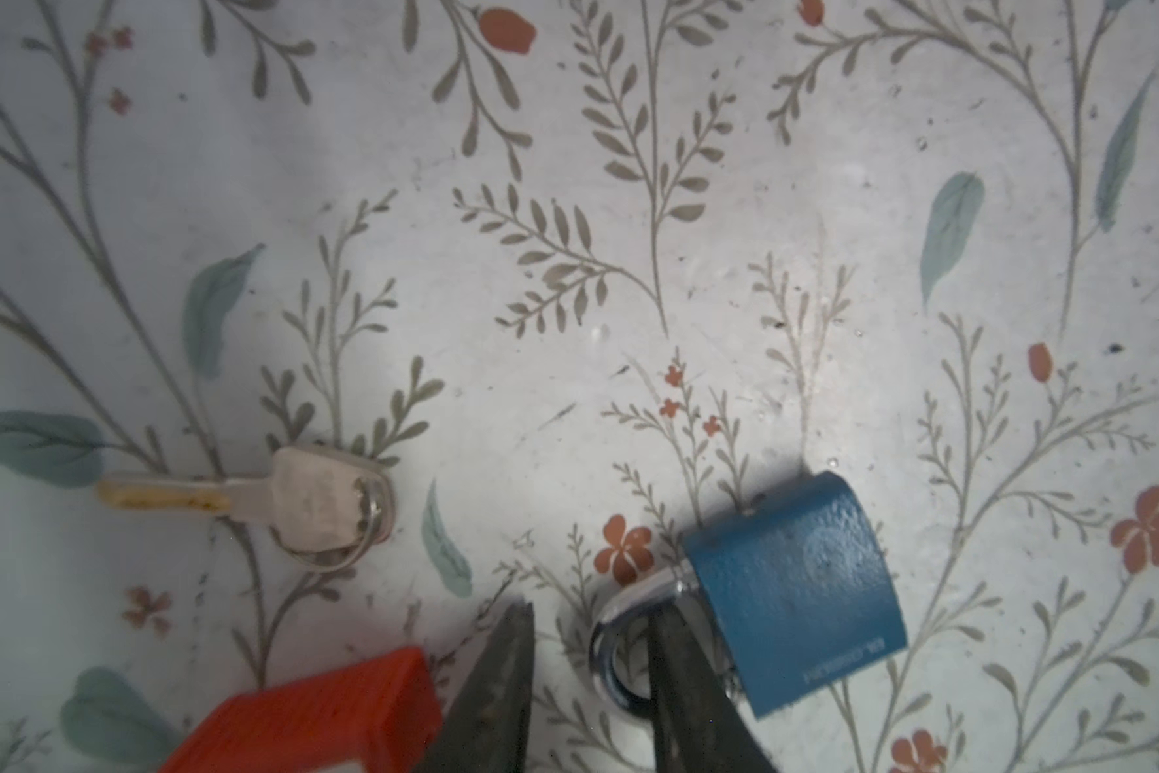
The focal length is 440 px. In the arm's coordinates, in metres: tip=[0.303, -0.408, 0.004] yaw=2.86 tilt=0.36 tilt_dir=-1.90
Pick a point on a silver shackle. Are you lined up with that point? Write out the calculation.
Silver shackle: at (607, 651)
Where the gripper would land: (586, 625)
Offset right in the image ≈ 0.004 m
Offset up in the image ≈ -0.004 m
Image right, in the arm's axes = (cos(yaw), sin(yaw)) = (cos(2.86), sin(2.86)) = (-0.961, 0.278)
Image up, in the arm's axes = (-sin(yaw), cos(yaw)) = (-0.278, -0.961)
Move = offset right × image right + offset up × image up = 0.004 × (-0.961, 0.278) + (-0.004) × (-0.278, -0.961) = (-0.003, 0.005) m
Goal = tip + move = (0.303, -0.408) + (-0.003, 0.005) = (0.300, -0.403) m
Distance to move = √((-0.003)² + 0.005²) = 0.006 m
Lined up (within 0.02 m)? 0.006 < 0.02, so yes
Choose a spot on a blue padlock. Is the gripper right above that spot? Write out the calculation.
Blue padlock: at (794, 599)
Where the gripper would land: (586, 625)
Offset right in the image ≈ 0.040 m
Offset up in the image ≈ 0.012 m
Image right, in the arm's axes = (cos(yaw), sin(yaw)) = (cos(2.86), sin(2.86)) = (-0.961, 0.278)
Image up, in the arm's axes = (-sin(yaw), cos(yaw)) = (-0.278, -0.961)
Move = offset right × image right + offset up × image up = 0.040 × (-0.961, 0.278) + 0.012 × (-0.278, -0.961) = (-0.042, 0.000) m
Goal = tip + move = (0.303, -0.408) + (-0.042, 0.000) = (0.261, -0.408) m
Distance to move = √((-0.042)² + 0.000²) = 0.042 m
Lined up (within 0.02 m)? 0.042 ≥ 0.02, so no
